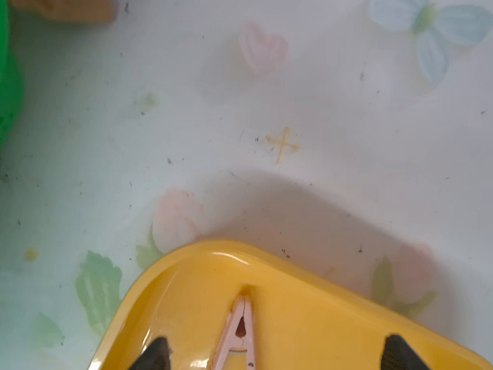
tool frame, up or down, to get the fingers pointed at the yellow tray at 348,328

down

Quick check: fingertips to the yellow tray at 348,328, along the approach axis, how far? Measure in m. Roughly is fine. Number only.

0.10

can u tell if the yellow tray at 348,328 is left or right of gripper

right

